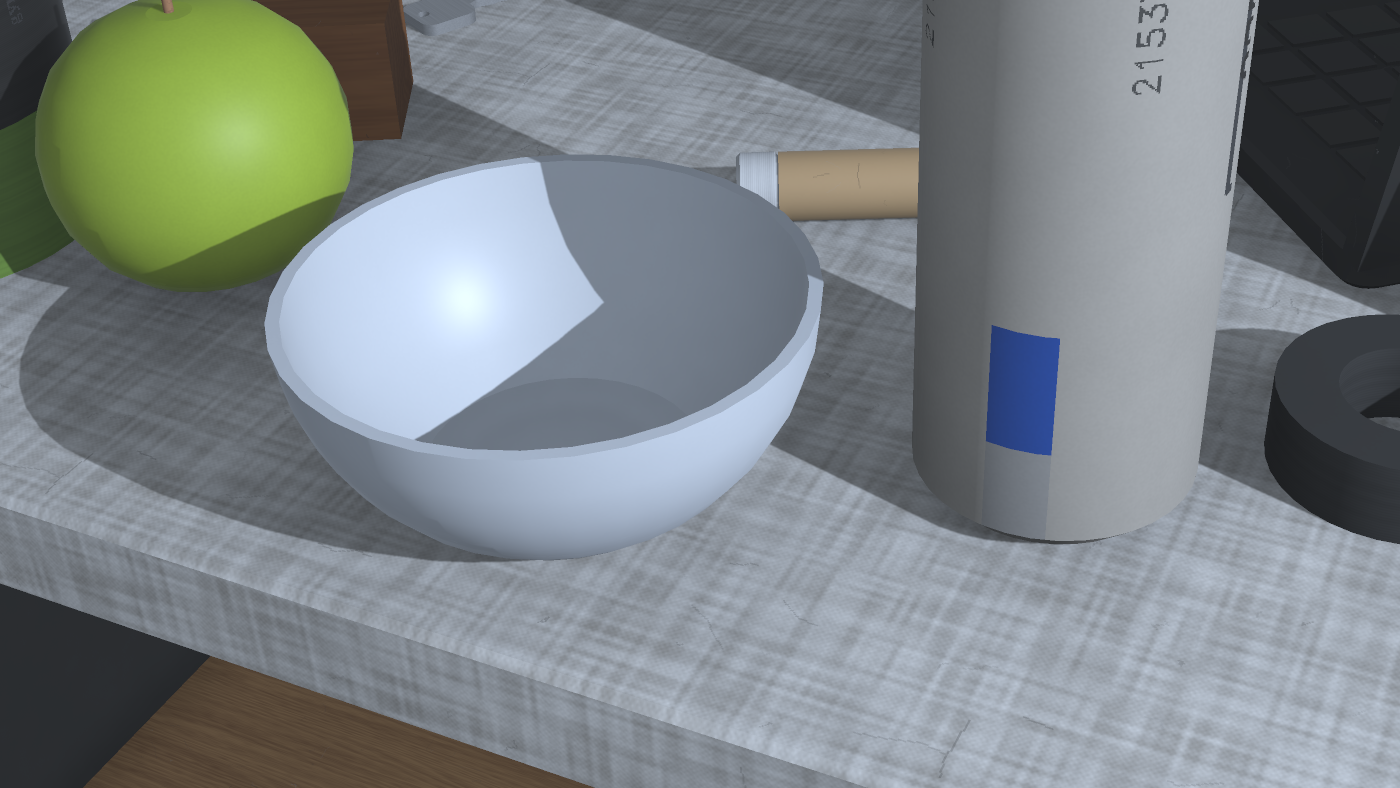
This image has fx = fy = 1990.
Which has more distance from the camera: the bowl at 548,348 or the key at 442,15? I'd go with the key.
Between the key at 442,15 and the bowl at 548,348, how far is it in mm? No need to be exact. Best guess: 206 mm.
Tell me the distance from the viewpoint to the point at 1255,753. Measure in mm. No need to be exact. 371 mm or so.
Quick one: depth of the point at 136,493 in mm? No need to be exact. I'd estimate 449 mm.
